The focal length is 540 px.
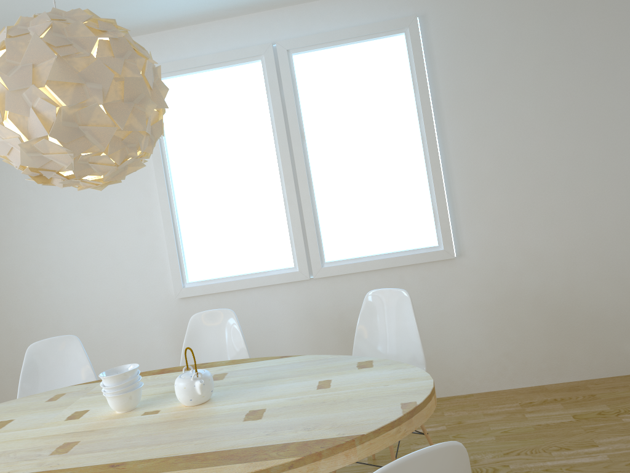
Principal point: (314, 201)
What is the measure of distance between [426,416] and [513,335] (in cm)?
200

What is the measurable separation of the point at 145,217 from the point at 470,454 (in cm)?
248

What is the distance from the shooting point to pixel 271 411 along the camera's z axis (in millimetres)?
1869

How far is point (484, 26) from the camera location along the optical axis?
11.4 feet

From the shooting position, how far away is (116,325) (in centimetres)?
378

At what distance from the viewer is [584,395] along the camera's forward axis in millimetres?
3261

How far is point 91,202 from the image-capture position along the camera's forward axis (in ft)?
12.4

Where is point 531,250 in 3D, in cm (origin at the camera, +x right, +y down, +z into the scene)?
(139, 31, 350)

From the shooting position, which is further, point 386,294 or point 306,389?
point 386,294

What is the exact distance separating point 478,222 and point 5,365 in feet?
11.2

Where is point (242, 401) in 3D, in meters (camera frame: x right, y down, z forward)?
(-0.27, 0.74, 2.01)

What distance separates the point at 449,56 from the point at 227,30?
1478 mm

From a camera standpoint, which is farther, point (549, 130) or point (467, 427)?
point (549, 130)

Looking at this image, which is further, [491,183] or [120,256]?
[120,256]

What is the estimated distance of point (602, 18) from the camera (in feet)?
11.2

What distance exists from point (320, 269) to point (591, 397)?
5.87ft

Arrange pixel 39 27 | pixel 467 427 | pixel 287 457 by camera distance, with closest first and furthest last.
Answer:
pixel 287 457
pixel 39 27
pixel 467 427

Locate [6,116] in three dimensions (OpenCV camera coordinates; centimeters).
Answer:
(-97, -27, 172)

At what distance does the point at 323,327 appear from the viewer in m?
3.64

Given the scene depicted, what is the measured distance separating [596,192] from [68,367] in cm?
330

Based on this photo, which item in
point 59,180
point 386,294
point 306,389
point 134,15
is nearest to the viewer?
point 59,180

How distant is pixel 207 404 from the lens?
204 cm

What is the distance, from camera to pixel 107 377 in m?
2.06
